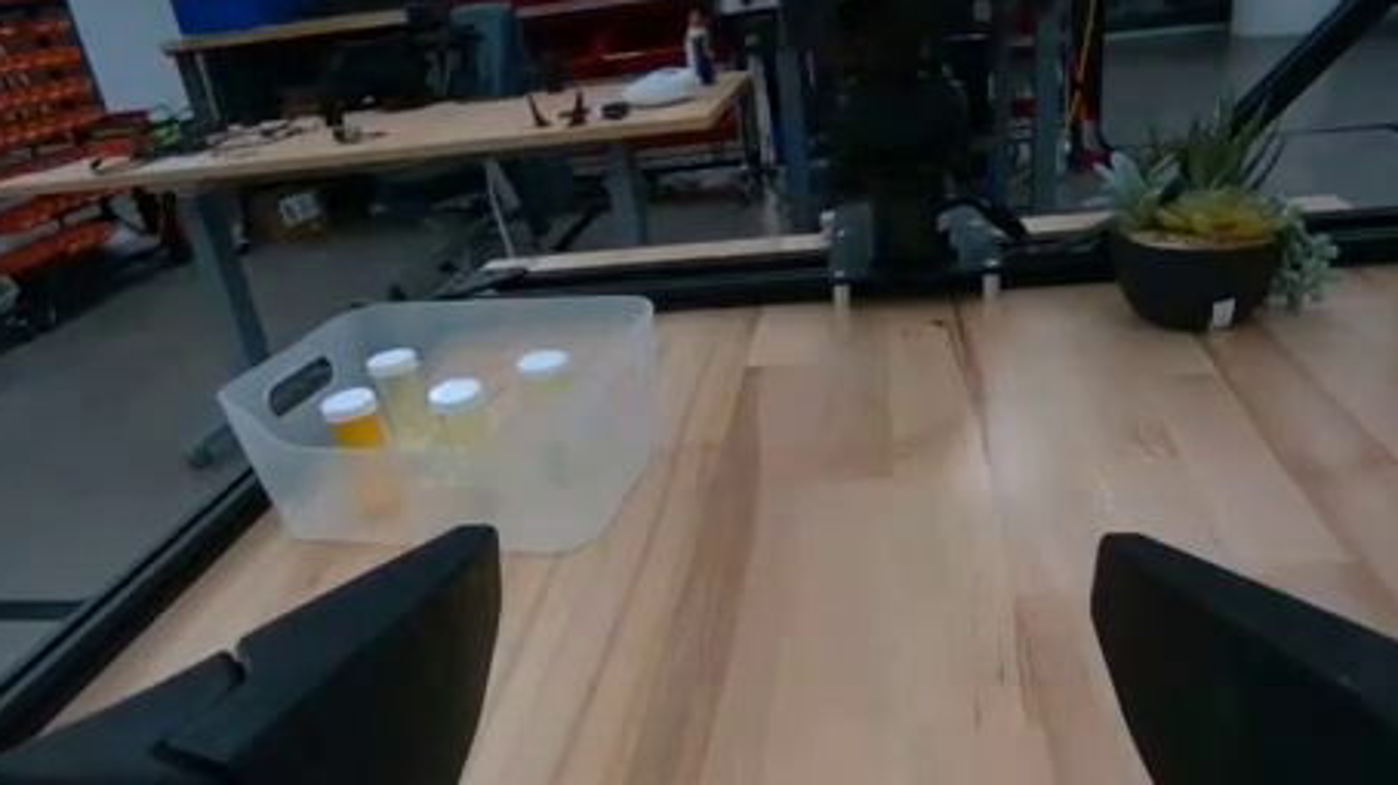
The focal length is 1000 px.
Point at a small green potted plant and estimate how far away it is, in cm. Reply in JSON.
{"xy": [1217, 247], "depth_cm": 58.3}
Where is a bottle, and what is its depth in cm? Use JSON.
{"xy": [395, 367], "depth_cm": 52.8}
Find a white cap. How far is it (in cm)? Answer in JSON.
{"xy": [457, 392], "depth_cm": 48.7}
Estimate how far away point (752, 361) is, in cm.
65.9
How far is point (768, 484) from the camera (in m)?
0.509
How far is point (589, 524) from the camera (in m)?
0.479
